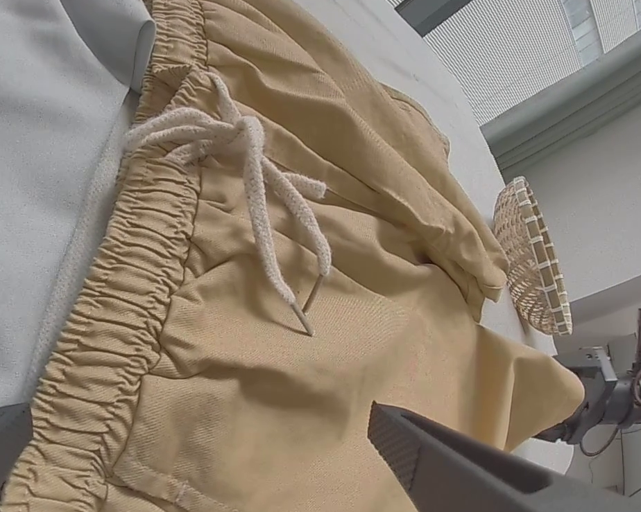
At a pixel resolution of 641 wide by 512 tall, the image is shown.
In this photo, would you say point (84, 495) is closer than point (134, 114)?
Yes

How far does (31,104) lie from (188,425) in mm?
123

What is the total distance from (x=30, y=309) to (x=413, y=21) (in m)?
1.547

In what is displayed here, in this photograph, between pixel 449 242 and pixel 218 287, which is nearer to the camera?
pixel 218 287

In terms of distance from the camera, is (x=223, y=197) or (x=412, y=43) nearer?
(x=223, y=197)

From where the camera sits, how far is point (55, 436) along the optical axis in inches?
2.96

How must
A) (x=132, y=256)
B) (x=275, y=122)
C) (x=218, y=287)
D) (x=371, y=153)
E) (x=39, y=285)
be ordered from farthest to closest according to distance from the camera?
(x=371, y=153) → (x=275, y=122) → (x=218, y=287) → (x=132, y=256) → (x=39, y=285)

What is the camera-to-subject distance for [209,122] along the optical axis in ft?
0.428

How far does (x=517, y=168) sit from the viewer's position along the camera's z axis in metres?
1.854

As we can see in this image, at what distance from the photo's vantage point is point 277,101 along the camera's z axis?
0.577ft

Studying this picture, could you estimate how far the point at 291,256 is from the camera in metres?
0.163

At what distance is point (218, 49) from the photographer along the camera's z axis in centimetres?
16.2

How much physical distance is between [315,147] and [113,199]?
0.375 feet

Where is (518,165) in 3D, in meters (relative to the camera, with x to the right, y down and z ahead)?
(1.048, -0.438, 1.841)

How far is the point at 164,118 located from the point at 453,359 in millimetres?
308

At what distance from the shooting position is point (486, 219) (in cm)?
64.0

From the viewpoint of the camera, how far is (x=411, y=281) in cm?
27.4

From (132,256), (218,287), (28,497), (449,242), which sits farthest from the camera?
(449,242)

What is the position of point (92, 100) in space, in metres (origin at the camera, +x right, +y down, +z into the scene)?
(-0.087, -0.063, 0.114)

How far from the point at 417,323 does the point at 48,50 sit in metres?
0.278

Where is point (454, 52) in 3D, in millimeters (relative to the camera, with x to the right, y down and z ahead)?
(593, -802, 1385)

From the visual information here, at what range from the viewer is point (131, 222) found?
4.37 inches

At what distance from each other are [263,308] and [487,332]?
30.9 centimetres
